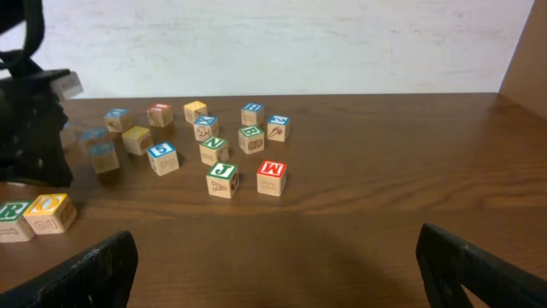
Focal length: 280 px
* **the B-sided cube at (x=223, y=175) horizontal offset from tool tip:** 5.7 cm to the left
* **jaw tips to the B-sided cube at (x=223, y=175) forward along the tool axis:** 21.4 cm
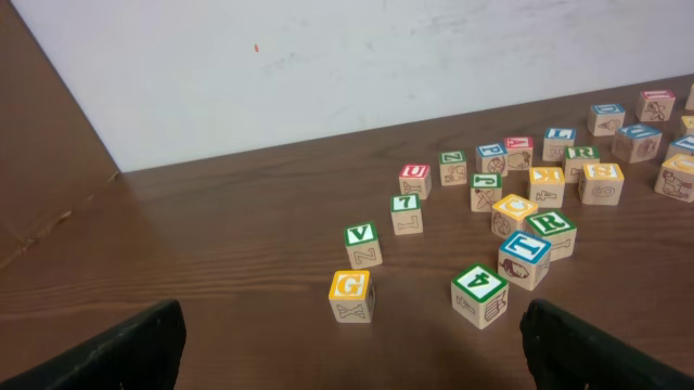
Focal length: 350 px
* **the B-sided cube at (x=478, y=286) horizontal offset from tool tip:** 9.5 cm to the right
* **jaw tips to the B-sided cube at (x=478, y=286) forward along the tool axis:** 13.0 cm
